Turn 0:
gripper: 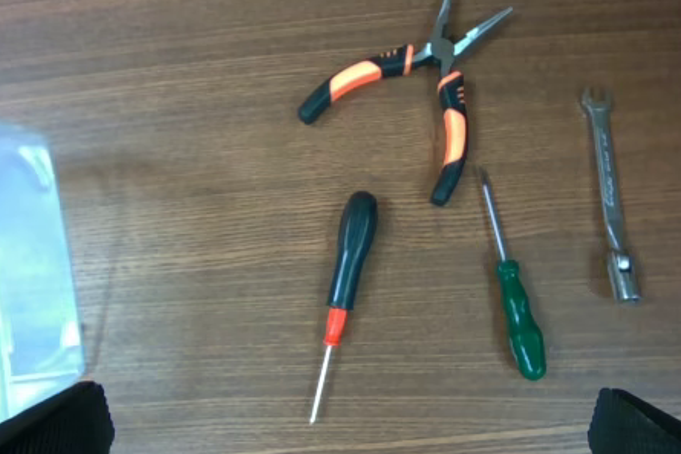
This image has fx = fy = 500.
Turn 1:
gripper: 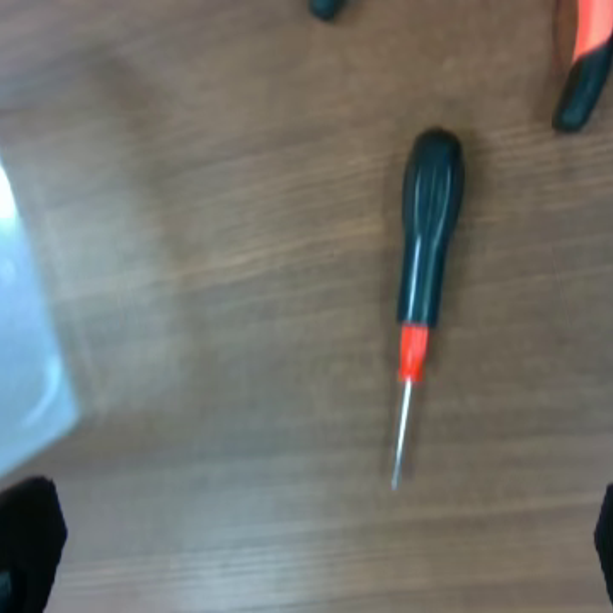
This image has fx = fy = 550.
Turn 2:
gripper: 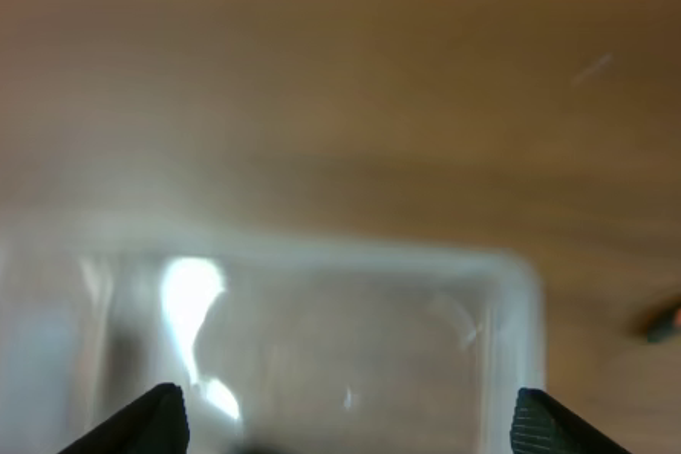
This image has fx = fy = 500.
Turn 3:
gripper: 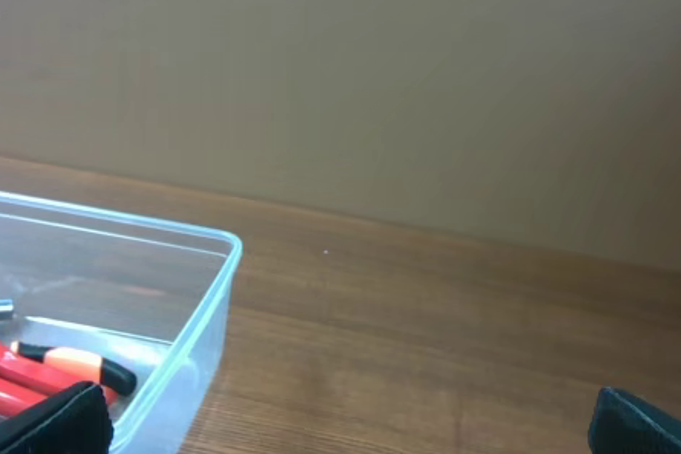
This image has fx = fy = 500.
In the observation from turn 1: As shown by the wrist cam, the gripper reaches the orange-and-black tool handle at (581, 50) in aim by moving up.
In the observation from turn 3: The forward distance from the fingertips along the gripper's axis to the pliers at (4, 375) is 0.159 m.
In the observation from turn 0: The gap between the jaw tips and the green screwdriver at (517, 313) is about 0.234 m.
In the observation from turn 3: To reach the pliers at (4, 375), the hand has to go left.
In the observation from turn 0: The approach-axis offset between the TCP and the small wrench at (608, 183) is 0.239 m.
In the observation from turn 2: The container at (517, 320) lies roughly 0.254 m from the fingertips.
